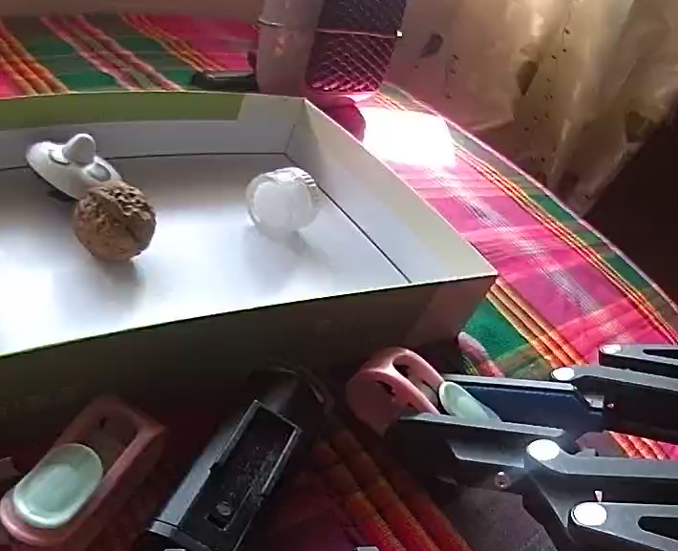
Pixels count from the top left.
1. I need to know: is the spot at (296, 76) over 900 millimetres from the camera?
no
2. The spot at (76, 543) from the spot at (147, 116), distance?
199 millimetres
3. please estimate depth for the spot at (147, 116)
255 millimetres
